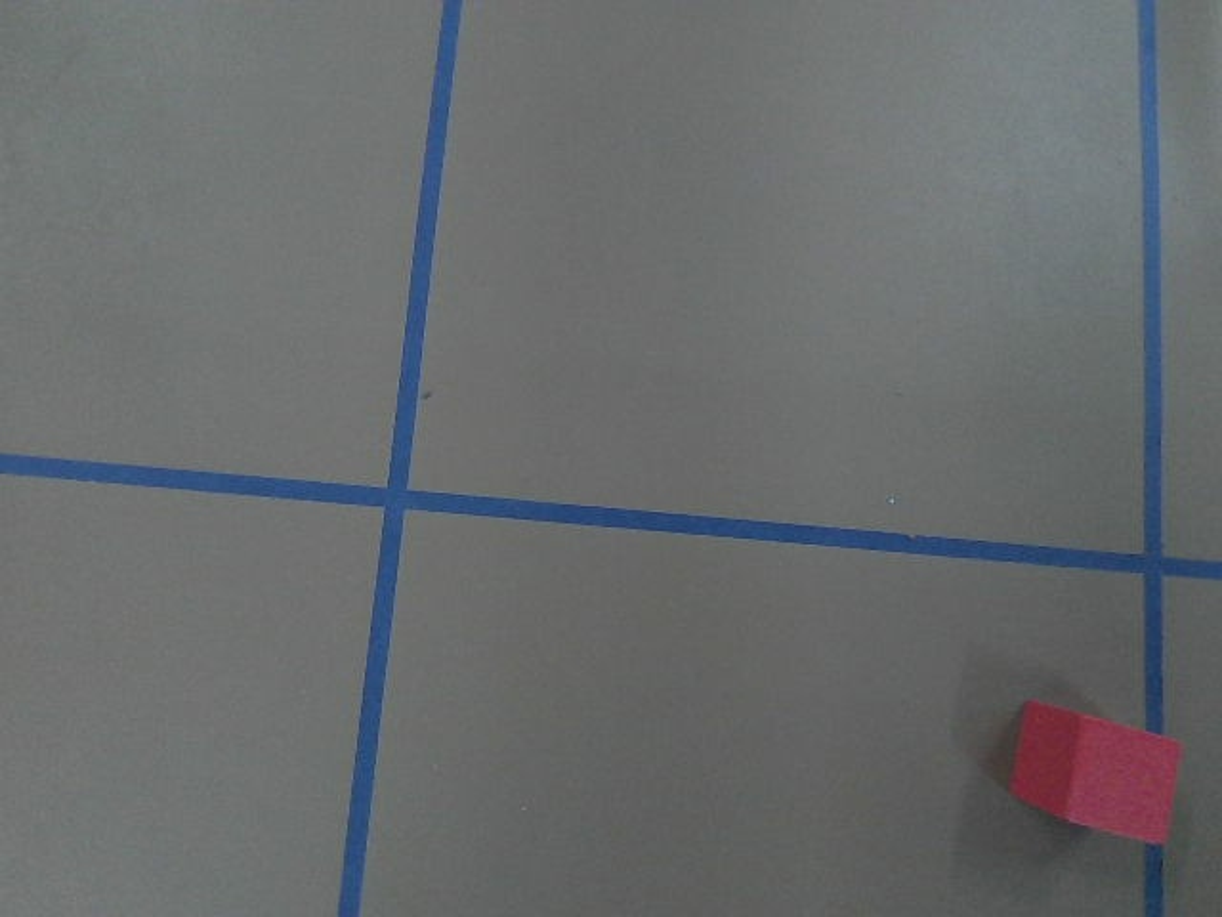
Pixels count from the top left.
The span of the block from edge to edge is 5 centimetres.
